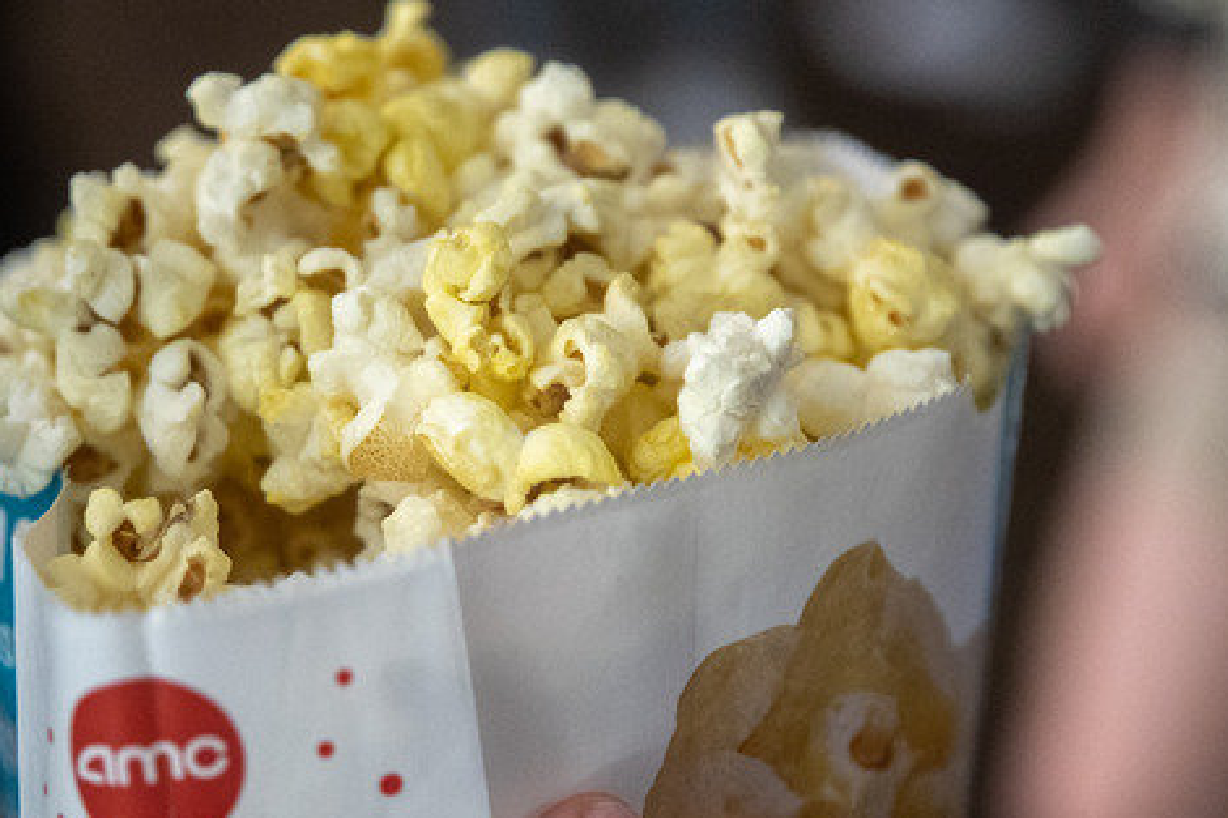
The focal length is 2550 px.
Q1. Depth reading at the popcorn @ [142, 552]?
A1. Depth: 366 mm.

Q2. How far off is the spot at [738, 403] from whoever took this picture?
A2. Roughly 365 mm.

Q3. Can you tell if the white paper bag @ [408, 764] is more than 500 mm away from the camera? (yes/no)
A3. No.

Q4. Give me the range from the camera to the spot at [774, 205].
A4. I'd say 410 mm.

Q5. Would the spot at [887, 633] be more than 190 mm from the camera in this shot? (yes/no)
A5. Yes.

